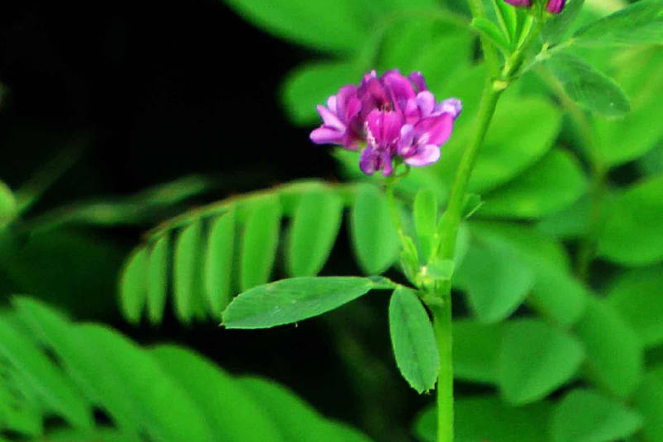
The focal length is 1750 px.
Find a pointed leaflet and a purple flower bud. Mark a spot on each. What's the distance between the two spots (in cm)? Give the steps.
Pointed leaflet: pixel (291, 300), depth ≈ 25.2 cm
Purple flower bud: pixel (387, 120), depth ≈ 25.0 cm
Difference in the image plane ≈ 2.9 cm
Depth difference = 25.2 − 25.0 = 0.2 cm
Straight-line distance = √(difference in the image plane² + depth difference²) = √(2.9² + 0.2²) = 2.9 cm
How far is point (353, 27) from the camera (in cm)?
41.1
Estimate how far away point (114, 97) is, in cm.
52.8
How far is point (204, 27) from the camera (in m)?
0.54
